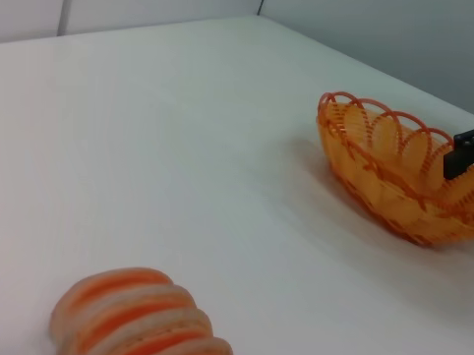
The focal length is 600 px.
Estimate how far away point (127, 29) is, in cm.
64.4
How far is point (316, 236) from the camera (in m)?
0.40
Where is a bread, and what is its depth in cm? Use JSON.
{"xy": [139, 315], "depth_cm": 23.2}
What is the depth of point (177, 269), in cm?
32.2
